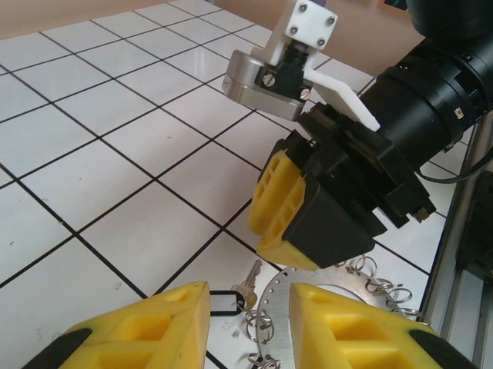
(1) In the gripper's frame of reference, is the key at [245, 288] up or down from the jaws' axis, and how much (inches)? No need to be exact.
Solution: 5 down
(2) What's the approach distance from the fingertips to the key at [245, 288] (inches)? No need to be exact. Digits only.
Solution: 5
